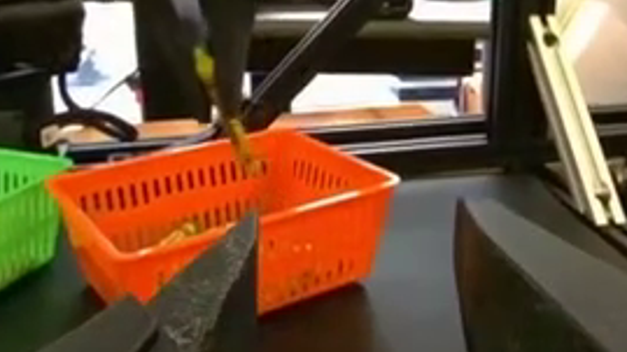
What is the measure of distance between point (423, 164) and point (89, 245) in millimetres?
277

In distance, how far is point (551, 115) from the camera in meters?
0.513

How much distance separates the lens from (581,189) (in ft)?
1.592

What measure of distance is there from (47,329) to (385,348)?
0.161 m

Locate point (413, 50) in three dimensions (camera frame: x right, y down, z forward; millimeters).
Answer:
(103, -131, 779)

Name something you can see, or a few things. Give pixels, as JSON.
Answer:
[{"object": "crayon", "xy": [241, 145]}]

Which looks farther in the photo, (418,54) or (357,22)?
(418,54)

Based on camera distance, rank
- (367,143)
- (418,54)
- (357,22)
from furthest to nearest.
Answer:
(418,54) > (367,143) > (357,22)

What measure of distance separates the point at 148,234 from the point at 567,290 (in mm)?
375

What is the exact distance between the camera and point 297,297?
385 millimetres

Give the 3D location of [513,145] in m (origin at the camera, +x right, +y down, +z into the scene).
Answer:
(0.144, -0.023, 0.554)

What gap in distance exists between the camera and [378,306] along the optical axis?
38.6 centimetres

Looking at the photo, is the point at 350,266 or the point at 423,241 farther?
the point at 423,241

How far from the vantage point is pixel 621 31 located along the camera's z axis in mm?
3075

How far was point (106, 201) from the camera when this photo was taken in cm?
41.2

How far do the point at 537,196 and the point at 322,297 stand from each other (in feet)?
0.621

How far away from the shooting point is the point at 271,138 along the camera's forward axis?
46.0 cm

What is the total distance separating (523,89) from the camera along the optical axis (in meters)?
0.544
